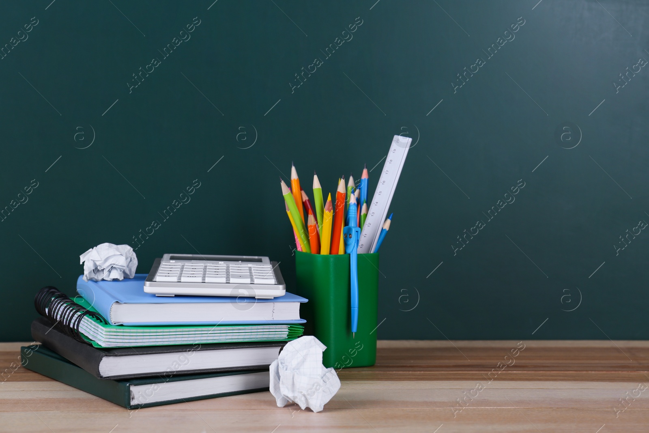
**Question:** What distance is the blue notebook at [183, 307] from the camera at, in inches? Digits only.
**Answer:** 21.9

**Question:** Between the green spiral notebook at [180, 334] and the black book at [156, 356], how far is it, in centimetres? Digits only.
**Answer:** 2.4

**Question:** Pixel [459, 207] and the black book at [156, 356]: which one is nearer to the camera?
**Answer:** black book at [156, 356]

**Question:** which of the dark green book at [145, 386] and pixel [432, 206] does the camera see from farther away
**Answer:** pixel [432, 206]

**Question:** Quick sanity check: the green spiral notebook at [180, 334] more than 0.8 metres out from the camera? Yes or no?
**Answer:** no

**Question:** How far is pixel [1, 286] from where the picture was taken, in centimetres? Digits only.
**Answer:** 70.9

